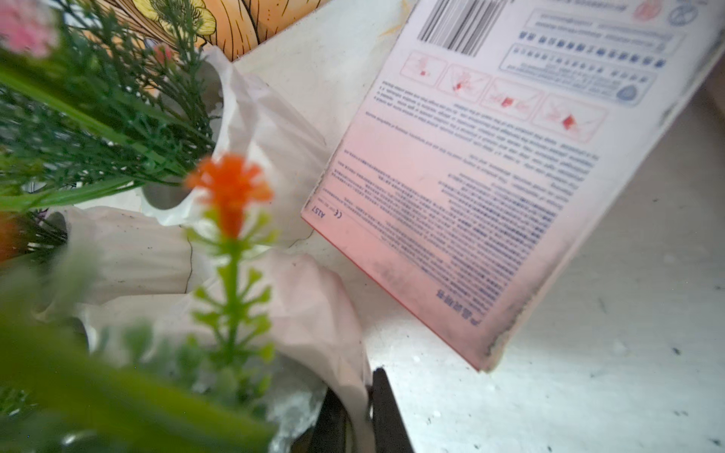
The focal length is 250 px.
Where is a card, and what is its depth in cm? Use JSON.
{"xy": [490, 165], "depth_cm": 9.2}
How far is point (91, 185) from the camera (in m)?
0.105
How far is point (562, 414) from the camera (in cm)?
10.8
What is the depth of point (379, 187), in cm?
11.1
